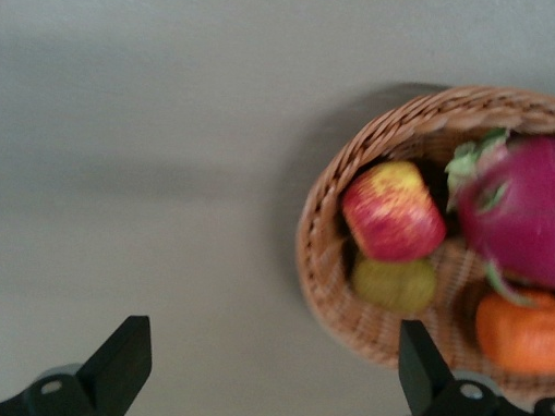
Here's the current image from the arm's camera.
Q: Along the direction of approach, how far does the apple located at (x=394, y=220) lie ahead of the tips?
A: 0.118m
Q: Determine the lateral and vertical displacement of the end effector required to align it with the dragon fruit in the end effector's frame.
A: Right: 0.163m and up: 0.033m
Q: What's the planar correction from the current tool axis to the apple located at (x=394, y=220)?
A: Right: 0.071m and up: 0.028m
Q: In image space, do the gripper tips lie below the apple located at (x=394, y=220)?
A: Yes
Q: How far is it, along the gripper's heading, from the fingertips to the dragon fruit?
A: 0.096m
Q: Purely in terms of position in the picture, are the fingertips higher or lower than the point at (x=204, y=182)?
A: Lower
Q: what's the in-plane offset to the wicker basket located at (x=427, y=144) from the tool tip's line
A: Right: 0.109m and up: 0.079m
